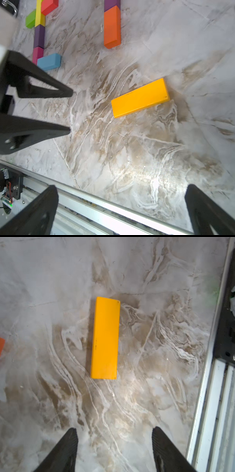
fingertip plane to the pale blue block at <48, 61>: 290mm
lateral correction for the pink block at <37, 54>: Left
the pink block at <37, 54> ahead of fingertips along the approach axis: 331mm
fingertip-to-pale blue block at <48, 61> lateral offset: Left 188mm
